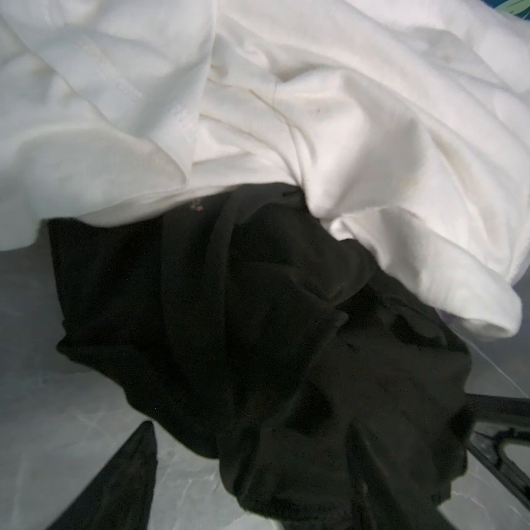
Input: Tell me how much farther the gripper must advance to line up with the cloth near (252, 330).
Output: Around 0.016 metres forward.
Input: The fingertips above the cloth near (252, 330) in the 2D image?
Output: No.
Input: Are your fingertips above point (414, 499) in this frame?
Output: Yes.
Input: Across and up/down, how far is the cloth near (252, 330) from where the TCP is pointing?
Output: 0.000 metres to the left and 0.028 metres up, then it's aligned.
